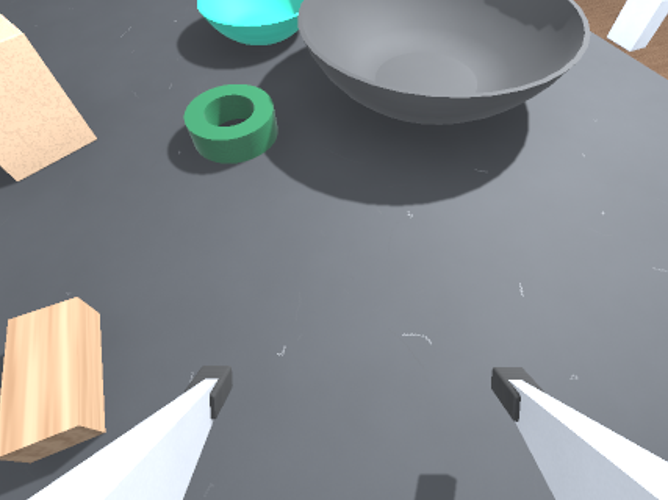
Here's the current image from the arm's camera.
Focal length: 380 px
What is the distance between the camera and the block at <50, 382>?
roughly 14.8 cm
What depth does the camera see the bowl at <441, 36> at?
roughly 29.4 cm
The point at <279, 246> is further than the point at <430, 358> by how much?
roughly 3.5 cm
Distance of the box at <2, 88> from the lens?
roughly 20.0 cm
Compare the depth of the point at <624, 135> and the point at <488, 375>. Which is farther?
the point at <624, 135>
Say whether the point at <365, 138> is located less than 19 cm from the camera that shot this.
no
Guess how far the point at <71, 210> is from the lens.
roughly 21.9 cm
I'd like the distance from the camera to the point at <487, 185>.
roughly 22.0 cm
